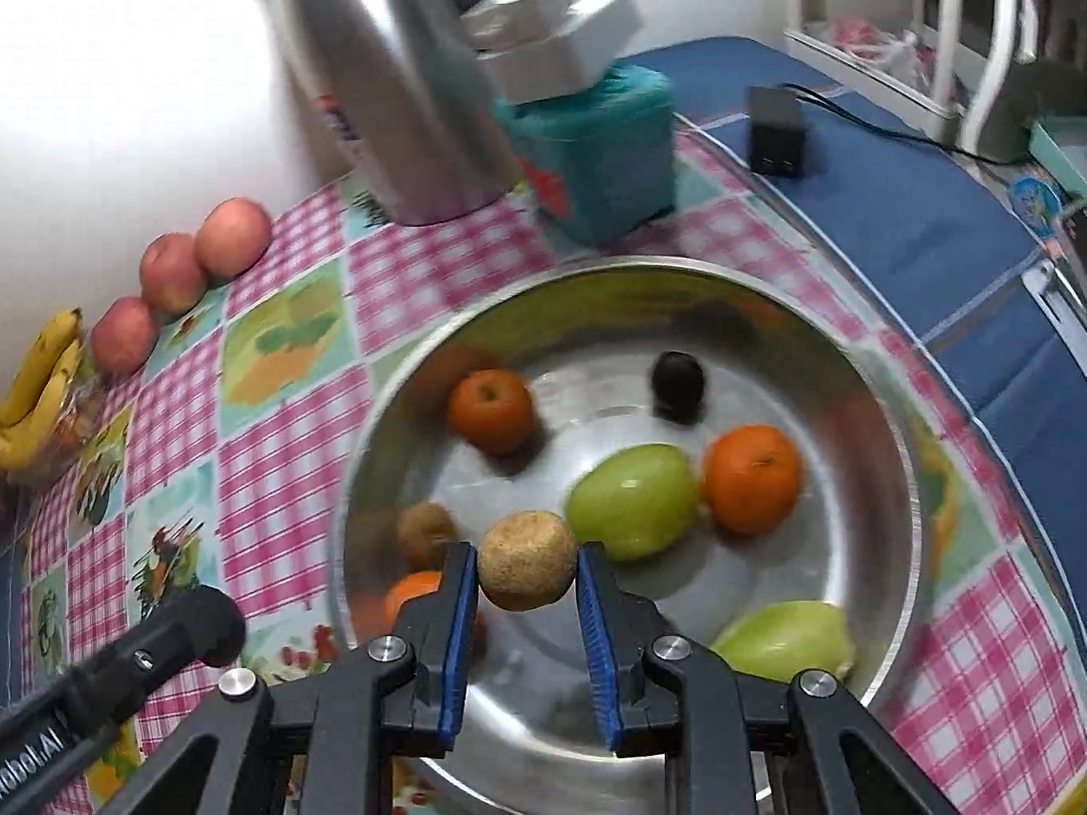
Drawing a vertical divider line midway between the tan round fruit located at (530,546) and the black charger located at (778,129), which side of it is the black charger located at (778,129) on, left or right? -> Right.
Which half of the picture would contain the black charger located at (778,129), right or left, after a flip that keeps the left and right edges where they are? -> Right.
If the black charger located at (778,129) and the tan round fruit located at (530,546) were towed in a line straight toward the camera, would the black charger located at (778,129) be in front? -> No.
